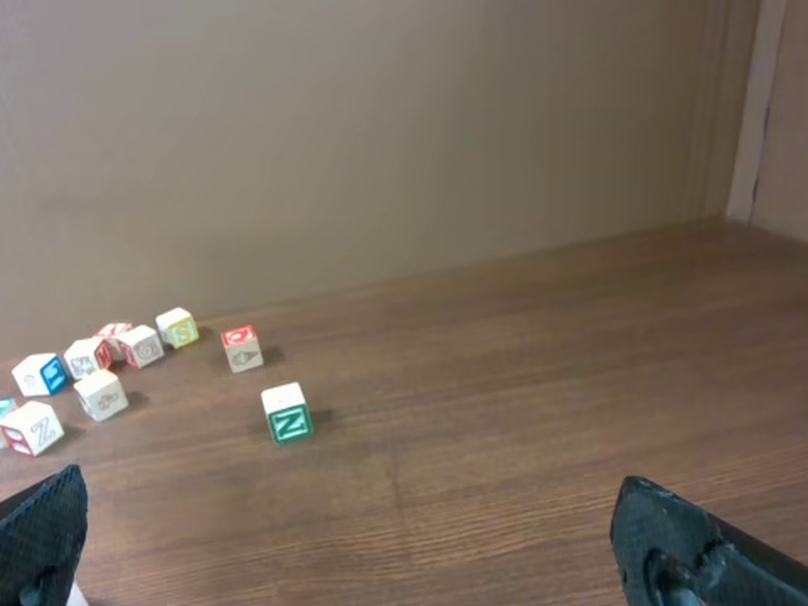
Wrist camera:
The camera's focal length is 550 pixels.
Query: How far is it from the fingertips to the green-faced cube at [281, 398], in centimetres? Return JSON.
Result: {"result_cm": 32.0}
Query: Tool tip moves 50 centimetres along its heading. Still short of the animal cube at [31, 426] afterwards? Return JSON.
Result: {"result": false}
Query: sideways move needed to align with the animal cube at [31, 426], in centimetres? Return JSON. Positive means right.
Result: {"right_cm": -25.7}
